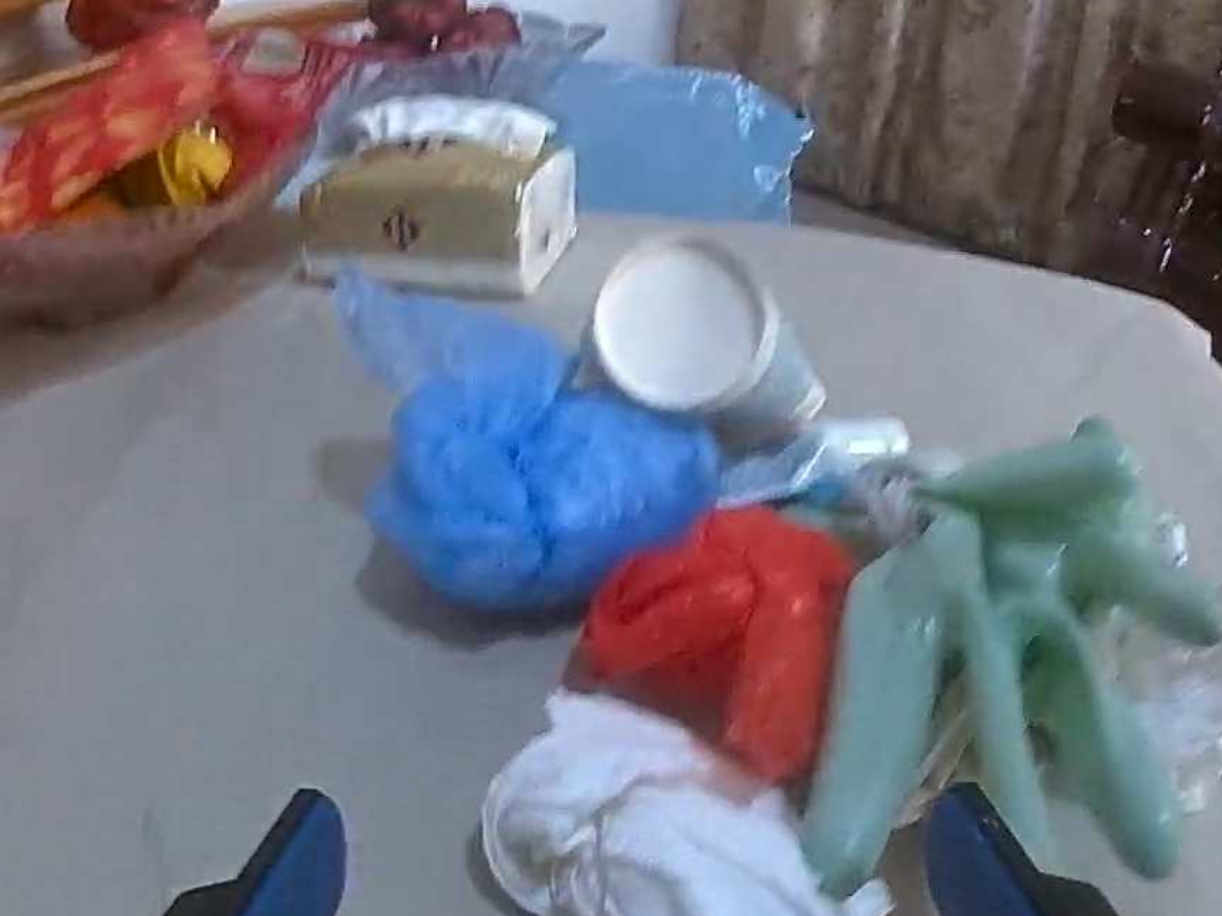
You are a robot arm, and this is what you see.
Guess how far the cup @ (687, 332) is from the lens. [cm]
23.3

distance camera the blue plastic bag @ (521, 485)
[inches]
8.5

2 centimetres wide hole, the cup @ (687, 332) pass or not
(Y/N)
N

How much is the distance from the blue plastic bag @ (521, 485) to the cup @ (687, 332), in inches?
2.5

